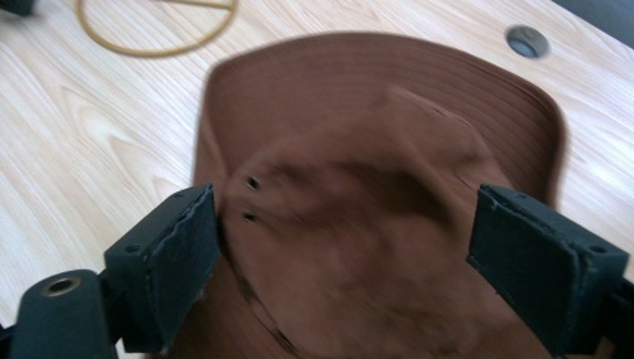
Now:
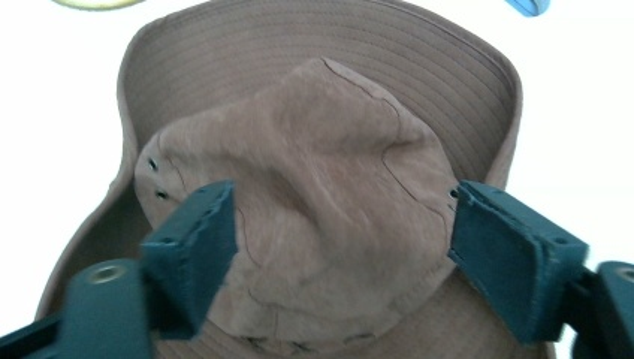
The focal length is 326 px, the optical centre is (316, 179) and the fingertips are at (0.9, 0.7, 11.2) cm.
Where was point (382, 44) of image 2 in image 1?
[424, 80]
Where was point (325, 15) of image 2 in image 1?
[371, 57]
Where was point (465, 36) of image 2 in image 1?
[498, 72]
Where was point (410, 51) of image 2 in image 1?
[449, 86]
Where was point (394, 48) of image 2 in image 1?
[435, 84]
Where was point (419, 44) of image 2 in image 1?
[458, 80]
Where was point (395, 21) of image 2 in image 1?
[434, 61]
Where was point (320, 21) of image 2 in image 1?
[367, 62]
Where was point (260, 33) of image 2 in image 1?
[312, 73]
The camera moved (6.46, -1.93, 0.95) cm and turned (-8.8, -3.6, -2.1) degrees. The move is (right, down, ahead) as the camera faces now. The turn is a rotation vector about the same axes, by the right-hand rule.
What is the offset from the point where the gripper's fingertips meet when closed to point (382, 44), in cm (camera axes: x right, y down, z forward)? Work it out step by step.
Match in image 1: (424, 80)
Lens distortion: small
With the camera's turn undone = (424, 80) rotated by (8.8, 3.6, 2.1) degrees = (460, 24)
Disparity in x = 460 - 382 = 78 px
Pixels from centre = 460 - 316 = 144 px
Depth = (focal length × move right - pixels from centre × move ahead) / disparity = (326 × 6.46 - 144 × 0.95) / 78 = (2105.96 - 136.8) / 78 = 1969.16 / 78 = 25.2 cm
Right of the camera = (x - centre x) × depth / focal length = (382 - 316) × 25.2 / 326 = 5.1 cm
Down from the camera = (y - centre y) × depth / focal length = (44 - 179) × 25.2 / 326 = -10.4 cm
From the fingertips = (right, down, depth) - fingertips = (5.1, -10.4, 25.2) - (0.9, 0.7, 11.2) = (4.2, -11.1, 14.0) cm
Is that point where the fingertips would close? no
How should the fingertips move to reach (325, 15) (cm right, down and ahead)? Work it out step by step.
Match in image 1: (371, 57)
Lens distortion: small
With the camera's turn undone = (371, 57) rotated by (8.8, 3.6, 2.1) degrees = (403, -4)
Disparity in x = 403 - 325 = 78 px
Pixels from centre = 403 - 316 = 87 px
Depth = (focal length × move right - pixels from centre × move ahead) / disparity = (326 × 6.46 - 87 × 0.95) / 78 = (2105.96 - 82.65) / 78 = 2023.31 / 78 = 25.9 cm
Right of the camera = (x - centre x) × depth / focal length = (325 - 316) × 25.9 / 326 = 0.7 cm
Down from the camera = (y - centre y) × depth / focal length = (15 - 179) × 25.9 / 326 = -13.0 cm
From the fingertips = (right, down, depth) - fingertips = (0.7, -13.0, 25.9) - (0.9, 0.7, 11.2) = (-0.2, -13.7, 14.7) cm
Is that point where the fingertips would close? no
